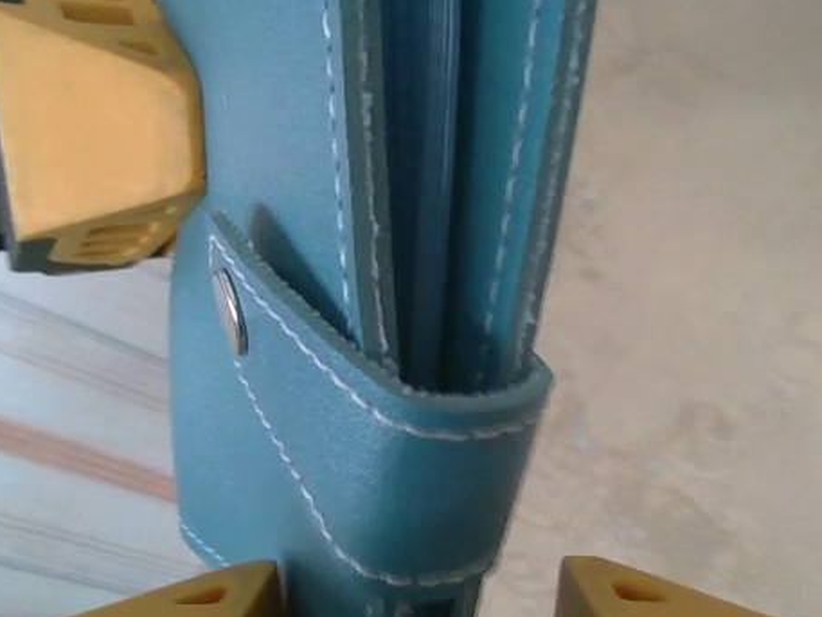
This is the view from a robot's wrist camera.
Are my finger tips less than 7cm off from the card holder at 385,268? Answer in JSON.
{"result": true}
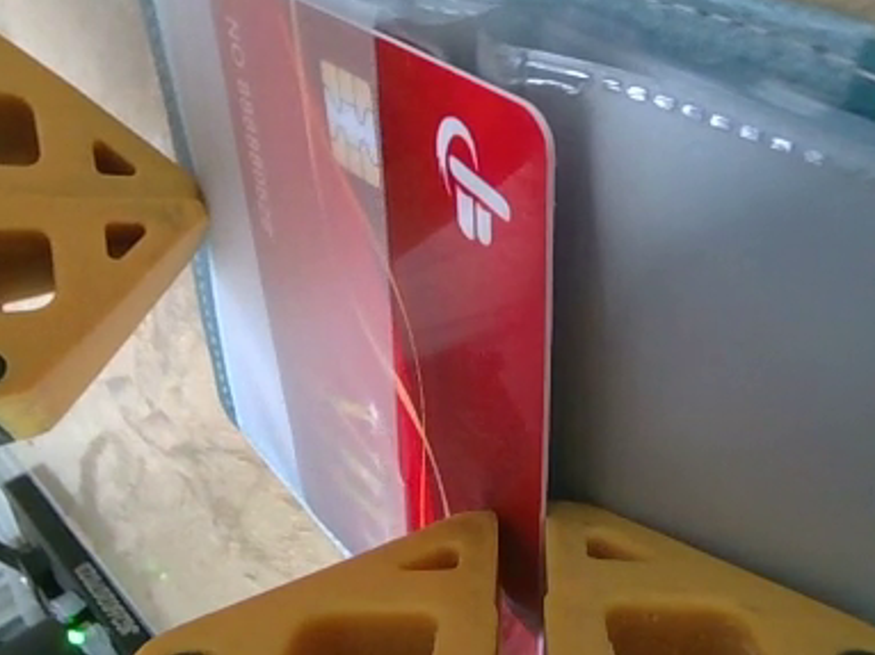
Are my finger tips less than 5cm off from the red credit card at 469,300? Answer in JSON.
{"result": true}
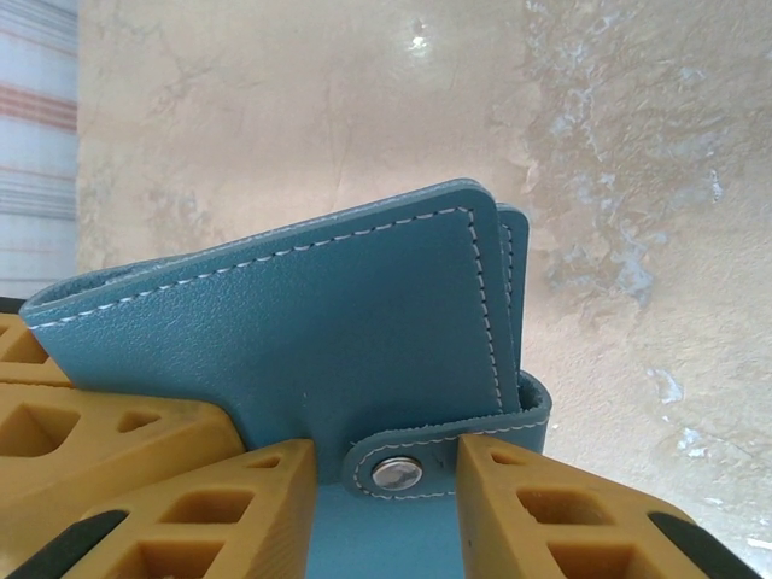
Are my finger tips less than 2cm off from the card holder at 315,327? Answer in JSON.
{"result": false}
